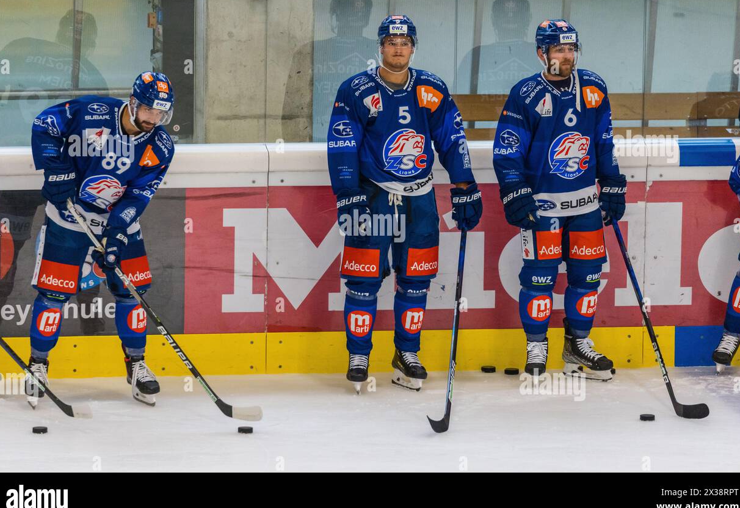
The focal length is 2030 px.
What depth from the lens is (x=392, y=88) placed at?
8.91 meters

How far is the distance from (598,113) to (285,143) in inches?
64.9

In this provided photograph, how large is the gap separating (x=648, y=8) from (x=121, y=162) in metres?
7.99

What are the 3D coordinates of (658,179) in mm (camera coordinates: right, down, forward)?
(1410, -363, 9897)

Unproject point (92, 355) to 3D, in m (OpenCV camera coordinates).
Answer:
(-1.29, 0.47, 9.41)

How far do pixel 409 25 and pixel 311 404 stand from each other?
1.70 meters

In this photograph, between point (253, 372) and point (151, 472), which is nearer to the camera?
point (151, 472)

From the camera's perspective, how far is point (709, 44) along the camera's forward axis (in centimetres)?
1557

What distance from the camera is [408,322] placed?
9.17m

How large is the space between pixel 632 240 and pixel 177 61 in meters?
6.01

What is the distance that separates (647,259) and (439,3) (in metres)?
5.88

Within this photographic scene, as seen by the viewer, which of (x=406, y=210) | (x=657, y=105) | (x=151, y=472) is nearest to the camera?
(x=151, y=472)

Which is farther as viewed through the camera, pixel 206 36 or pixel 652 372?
pixel 206 36

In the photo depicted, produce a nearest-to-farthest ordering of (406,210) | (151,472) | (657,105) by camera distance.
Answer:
(151,472), (406,210), (657,105)

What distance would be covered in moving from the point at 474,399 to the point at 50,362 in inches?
78.9

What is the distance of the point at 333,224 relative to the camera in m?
9.69

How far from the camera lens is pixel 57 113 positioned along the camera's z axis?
830 cm

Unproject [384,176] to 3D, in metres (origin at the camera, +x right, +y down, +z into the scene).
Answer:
(0.07, -0.34, 8.98)

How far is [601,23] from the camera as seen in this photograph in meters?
15.4

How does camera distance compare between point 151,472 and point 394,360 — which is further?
point 394,360

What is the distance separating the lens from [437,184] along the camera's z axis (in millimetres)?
9711

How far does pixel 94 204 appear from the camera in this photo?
28.0 feet

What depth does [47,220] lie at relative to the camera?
27.8ft
